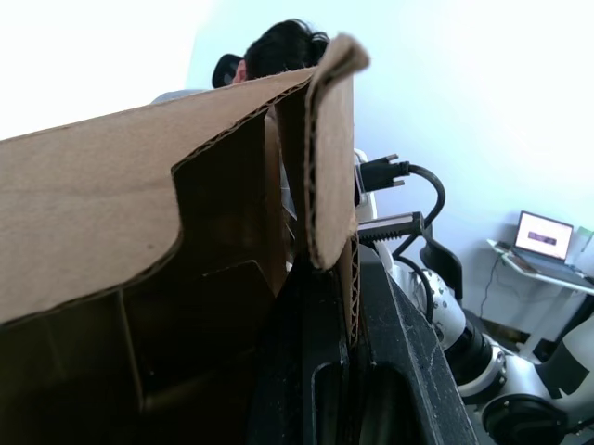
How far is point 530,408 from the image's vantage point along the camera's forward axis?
0.309 m

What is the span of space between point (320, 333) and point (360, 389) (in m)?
0.012

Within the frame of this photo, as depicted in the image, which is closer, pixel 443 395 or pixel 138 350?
pixel 443 395

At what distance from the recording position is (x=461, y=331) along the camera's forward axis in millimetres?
309

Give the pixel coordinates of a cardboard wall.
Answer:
(329, 175)

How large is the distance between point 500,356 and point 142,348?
0.308 metres

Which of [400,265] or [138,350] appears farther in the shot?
[400,265]

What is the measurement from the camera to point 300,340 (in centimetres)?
6.3

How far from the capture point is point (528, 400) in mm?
311

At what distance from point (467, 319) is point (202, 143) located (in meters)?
0.327

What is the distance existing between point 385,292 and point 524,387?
33.5cm

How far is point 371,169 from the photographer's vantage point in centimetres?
23.8

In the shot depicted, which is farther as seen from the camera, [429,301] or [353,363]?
[429,301]

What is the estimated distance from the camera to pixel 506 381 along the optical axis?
322mm

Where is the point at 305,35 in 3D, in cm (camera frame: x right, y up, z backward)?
(2.1, 43.1, -85.2)

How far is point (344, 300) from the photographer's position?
6.8 centimetres

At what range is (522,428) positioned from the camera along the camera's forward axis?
310mm

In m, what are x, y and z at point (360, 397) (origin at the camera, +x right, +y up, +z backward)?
(0.011, -0.030, -0.062)
